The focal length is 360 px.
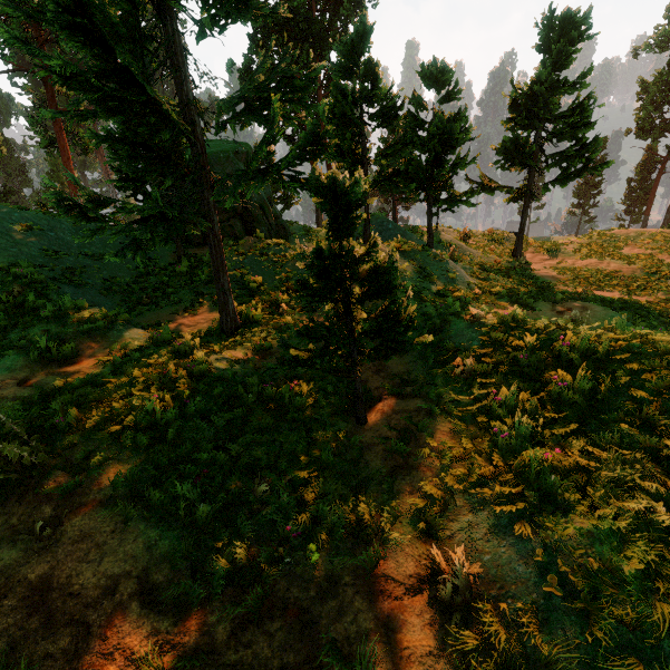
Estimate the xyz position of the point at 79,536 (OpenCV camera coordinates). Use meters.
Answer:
(-2.66, 2.11, 3.66)

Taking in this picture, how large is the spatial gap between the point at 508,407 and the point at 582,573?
7.83ft

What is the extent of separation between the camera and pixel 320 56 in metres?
26.1

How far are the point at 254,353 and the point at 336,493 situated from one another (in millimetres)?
4806

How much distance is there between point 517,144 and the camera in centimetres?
1792

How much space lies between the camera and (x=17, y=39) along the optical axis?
199 inches

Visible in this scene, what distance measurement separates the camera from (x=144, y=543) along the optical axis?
3684 millimetres

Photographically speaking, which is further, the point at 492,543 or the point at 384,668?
the point at 492,543

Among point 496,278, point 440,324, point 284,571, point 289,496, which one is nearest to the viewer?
point 284,571

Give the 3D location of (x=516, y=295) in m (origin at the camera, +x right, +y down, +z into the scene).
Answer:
(6.50, -1.38, 12.83)

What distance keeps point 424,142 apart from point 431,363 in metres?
9.46

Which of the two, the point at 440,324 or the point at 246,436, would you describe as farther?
the point at 440,324

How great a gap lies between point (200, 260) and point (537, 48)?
63.6 ft

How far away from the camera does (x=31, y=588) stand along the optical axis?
322 cm

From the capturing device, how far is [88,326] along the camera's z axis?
722cm

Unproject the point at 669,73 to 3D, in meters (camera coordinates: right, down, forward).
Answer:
(37.60, -29.42, 40.95)

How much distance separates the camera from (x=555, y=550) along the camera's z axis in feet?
9.54

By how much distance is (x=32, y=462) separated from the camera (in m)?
4.27

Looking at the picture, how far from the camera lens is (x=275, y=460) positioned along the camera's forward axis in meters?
4.79

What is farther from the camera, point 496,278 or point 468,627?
point 496,278

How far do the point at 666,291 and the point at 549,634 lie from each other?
17.4 meters

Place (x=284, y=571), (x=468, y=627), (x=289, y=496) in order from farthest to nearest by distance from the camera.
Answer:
1. (x=289, y=496)
2. (x=284, y=571)
3. (x=468, y=627)

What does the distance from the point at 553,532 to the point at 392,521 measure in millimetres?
1554
